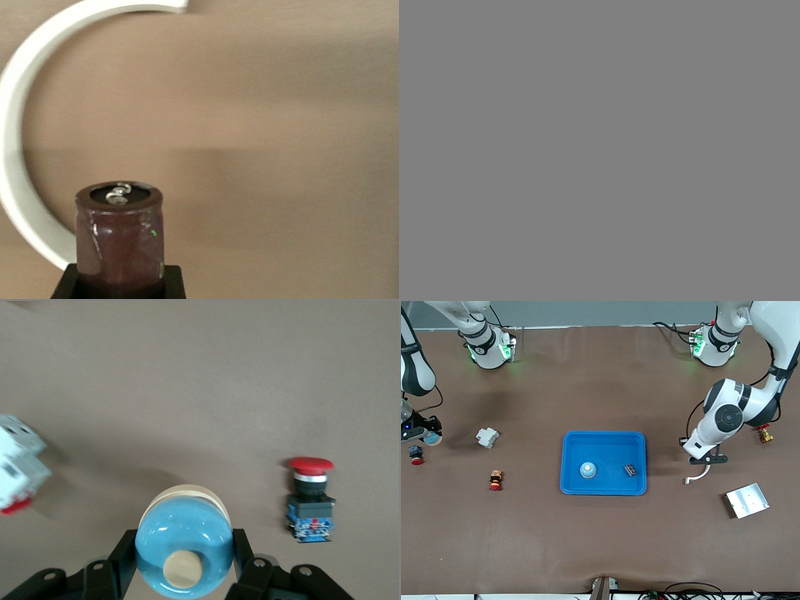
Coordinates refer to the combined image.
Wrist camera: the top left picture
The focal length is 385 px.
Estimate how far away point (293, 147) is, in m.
0.215
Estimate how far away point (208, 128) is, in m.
0.214
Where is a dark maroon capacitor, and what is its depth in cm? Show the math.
Position in the image: (119, 240)
Endpoints: (78, 276), (162, 276)
Apparent size = 162 − 78 = 84 px
Actual size ≈ 2.9 cm
Distance = focal length × actual size ÷ apparent size = 385 × 2.9 ÷ 84 = 13.3 cm
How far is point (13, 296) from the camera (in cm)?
25.9
